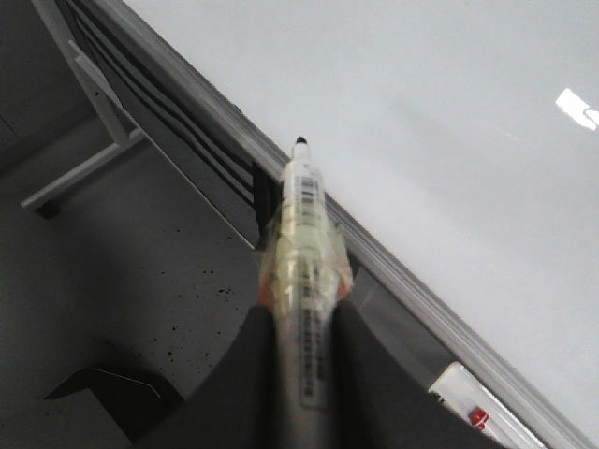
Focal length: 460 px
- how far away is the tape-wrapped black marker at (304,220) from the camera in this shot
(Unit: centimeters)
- 13.0 centimeters.
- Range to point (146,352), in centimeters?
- 110.6 centimeters.
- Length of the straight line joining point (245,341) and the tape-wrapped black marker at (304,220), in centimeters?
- 4.5 centimeters.
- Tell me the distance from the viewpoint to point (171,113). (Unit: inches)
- 22.1 inches.
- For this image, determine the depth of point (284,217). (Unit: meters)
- 0.133 meters.
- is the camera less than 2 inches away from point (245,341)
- No.
